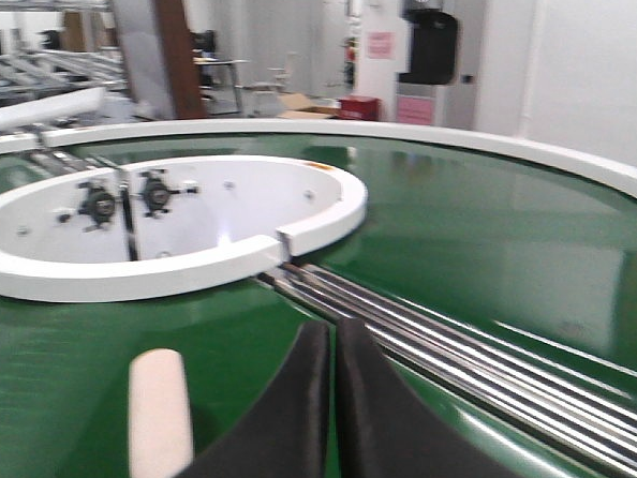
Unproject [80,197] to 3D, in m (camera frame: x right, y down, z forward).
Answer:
(-0.445, -0.078, 1.008)

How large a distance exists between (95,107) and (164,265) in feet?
4.598

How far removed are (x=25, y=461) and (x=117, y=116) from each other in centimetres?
174.4

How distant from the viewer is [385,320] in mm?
576

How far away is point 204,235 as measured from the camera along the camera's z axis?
3.822 feet

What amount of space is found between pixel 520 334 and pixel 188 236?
79.7 centimetres

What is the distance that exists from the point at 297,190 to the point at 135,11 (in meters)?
1.321

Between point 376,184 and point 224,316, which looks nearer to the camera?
point 224,316

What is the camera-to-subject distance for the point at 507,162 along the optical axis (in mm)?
1232

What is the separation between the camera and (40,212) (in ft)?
3.067

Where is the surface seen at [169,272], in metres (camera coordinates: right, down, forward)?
(-0.172, 0.039, 0.621)

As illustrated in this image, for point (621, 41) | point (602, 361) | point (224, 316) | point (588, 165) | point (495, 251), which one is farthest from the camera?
point (621, 41)

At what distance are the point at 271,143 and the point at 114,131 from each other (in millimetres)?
458

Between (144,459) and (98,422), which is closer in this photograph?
(144,459)

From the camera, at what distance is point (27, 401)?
0.467m

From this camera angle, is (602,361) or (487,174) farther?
(487,174)

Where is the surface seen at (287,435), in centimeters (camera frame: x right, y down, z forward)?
(-0.4, 2.7, 7.3)

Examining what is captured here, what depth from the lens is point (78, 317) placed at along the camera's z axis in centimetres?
59.2

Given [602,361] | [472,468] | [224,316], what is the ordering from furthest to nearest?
[224,316]
[602,361]
[472,468]

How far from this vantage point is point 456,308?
601 millimetres

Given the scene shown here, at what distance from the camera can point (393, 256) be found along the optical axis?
2.423ft

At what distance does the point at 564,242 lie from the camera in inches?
30.34

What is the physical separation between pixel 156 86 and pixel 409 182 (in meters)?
1.369
